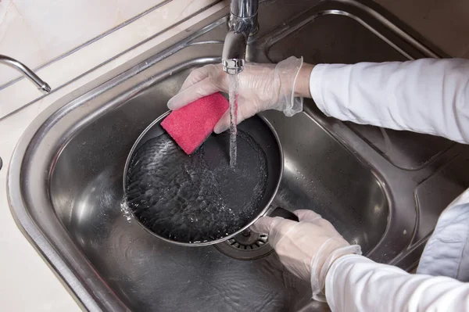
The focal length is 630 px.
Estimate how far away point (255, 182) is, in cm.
91.5
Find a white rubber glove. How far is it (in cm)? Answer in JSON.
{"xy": [251, 89], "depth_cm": 94.5}
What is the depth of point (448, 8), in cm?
96.5
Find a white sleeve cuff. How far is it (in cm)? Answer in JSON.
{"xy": [318, 86], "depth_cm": 88.9}
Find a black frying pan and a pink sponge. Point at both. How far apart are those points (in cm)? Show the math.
Black frying pan: at (203, 183), depth ~ 92.2 cm
Pink sponge: at (195, 121), depth ~ 92.6 cm
Difference in the image plane ~ 9.2 cm
Depth difference = 92.6 - 92.2 = 0.4 cm
Straight-line distance = sqrt(difference in the image plane**2 + depth difference**2) = sqrt(9.2**2 + 0.4**2) = 9.2 cm
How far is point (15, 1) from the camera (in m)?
0.878
